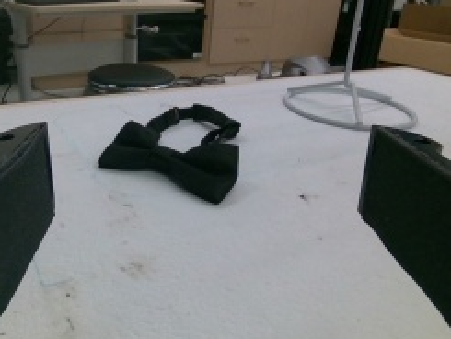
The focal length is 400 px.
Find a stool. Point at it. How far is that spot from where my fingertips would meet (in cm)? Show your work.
Where the fingertips would meet: at (201, 153), depth ≈ 11.4 cm
Stool: at (115, 78), depth ≈ 135.2 cm
Ahead = object depth - fingertip depth = 135.2 - 11.4 = 123.8 cm
Right of the fingertips ≈ -18.7 cm
Down from the fingertips ≈ -17.3 cm
Straight-line distance = sqrt(ahead^2 + right^2 + down^2) = sqrt(123.8^2 + (-18.7)^2 + (-17.3)^2) = 126.4 cm
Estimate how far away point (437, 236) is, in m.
0.074
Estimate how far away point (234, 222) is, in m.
0.234
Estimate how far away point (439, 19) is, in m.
2.075
